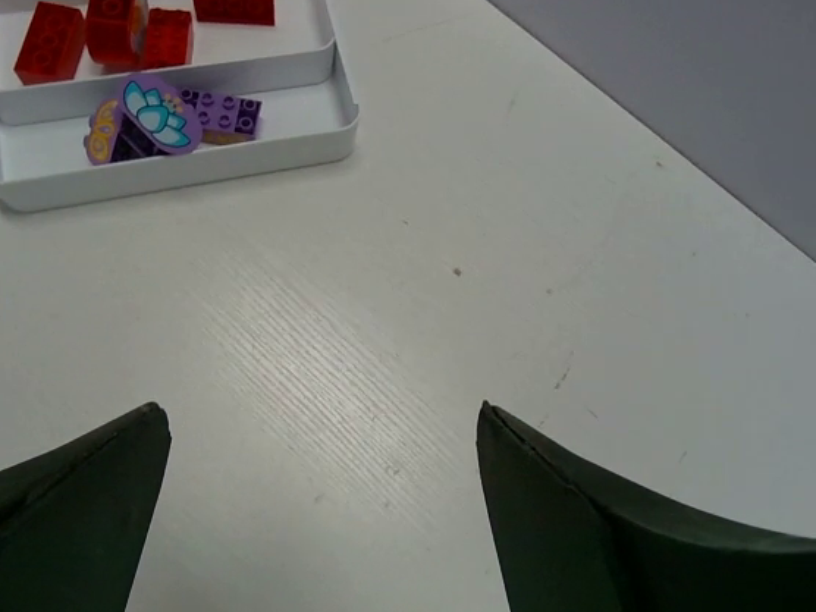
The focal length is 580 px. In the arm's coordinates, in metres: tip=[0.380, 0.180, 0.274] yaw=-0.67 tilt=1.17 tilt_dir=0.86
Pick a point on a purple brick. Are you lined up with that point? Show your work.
Purple brick: pixel (226, 116)
Spot straight below the gripper: (301, 479)
Offset right in the picture ≈ -0.063 m
Offset up in the picture ≈ 0.260 m
Picture right, in the arm's axes = (cos(yaw), sin(yaw)) = (cos(-0.67), sin(-0.67)) = (0.784, -0.621)
Picture up, in the arm's axes = (-sin(yaw), cos(yaw)) = (0.621, 0.784)
Move = offset right × picture right + offset up × picture up = -0.063 × (0.784, -0.621) + 0.260 × (0.621, 0.784) = (0.112, 0.243) m
Goal = tip + move = (0.380, 0.180) + (0.112, 0.243) = (0.492, 0.423) m
Length of the move = √(0.112² + 0.243²) = 0.268 m
Lined up (within 0.02 m)? 0.268 ≥ 0.02, so no
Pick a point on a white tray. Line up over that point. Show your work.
White tray: pixel (28, 131)
Spot straight below the gripper: (301, 479)
Offset right in the picture ≈ -0.215 m
Offset up in the picture ≈ 0.255 m
Picture right, in the arm's axes = (cos(yaw), sin(yaw)) = (cos(-0.67), sin(-0.67)) = (0.784, -0.621)
Picture up, in the arm's axes = (-sin(yaw), cos(yaw)) = (0.621, 0.784)
Move = offset right × picture right + offset up × picture up = -0.215 × (0.784, -0.621) + 0.255 × (0.621, 0.784) = (-0.010, 0.333) m
Goal = tip + move = (0.380, 0.180) + (-0.010, 0.333) = (0.370, 0.513) m
Length of the move = √((-0.010)² + 0.333²) = 0.333 m
Lined up before the move (within 0.02 m)? 0.333 ≥ 0.02, so no
